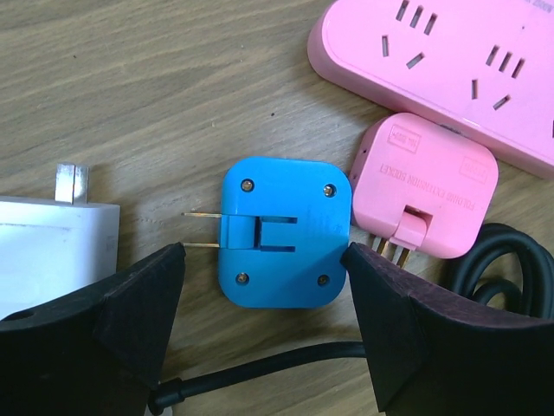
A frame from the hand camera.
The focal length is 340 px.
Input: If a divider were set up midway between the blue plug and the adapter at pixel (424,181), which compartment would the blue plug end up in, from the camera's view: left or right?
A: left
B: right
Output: A
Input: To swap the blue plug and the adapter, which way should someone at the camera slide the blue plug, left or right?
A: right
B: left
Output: A
